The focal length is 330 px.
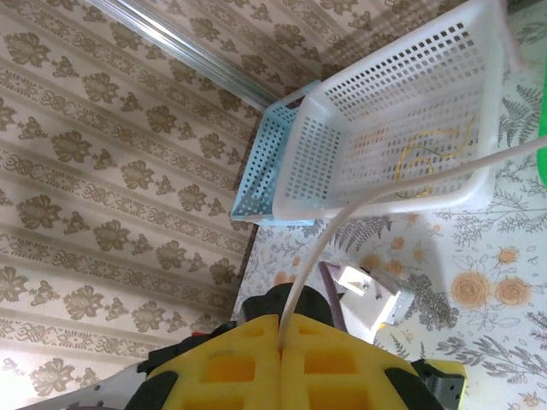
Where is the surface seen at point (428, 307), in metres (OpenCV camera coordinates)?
(0.185, 0.124, 0.402)

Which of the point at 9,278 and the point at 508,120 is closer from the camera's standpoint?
the point at 508,120

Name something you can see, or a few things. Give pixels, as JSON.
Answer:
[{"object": "pale cord", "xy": [359, 203]}]

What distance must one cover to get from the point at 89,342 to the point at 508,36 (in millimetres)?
827

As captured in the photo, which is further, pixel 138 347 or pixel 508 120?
pixel 138 347

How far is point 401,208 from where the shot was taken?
360mm

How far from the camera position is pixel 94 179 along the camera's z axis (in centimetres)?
68.1

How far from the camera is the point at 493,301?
34.9 centimetres

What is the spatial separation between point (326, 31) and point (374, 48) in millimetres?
101

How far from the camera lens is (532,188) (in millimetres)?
359

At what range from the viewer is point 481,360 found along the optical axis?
33.7 cm

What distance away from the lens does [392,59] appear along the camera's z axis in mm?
490

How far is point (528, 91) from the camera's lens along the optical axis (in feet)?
1.323

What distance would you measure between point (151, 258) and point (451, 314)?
59.5cm

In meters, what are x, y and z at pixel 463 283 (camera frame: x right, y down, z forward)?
(0.216, 0.090, 0.380)

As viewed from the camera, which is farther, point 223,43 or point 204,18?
point 223,43

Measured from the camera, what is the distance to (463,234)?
0.401 m

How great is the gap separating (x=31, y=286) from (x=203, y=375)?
712mm
